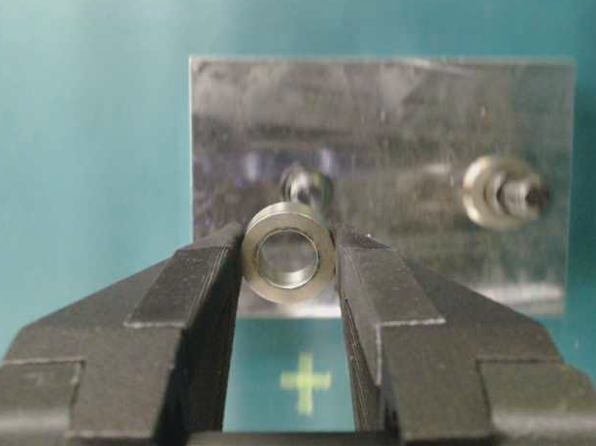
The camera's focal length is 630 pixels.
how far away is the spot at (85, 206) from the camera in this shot about 0.266 m
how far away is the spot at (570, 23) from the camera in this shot about 0.265 m
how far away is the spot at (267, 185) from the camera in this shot about 0.243 m
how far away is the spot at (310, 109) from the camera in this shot about 0.241 m
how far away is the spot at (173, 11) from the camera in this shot about 0.259 m
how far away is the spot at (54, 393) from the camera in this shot about 0.078 m
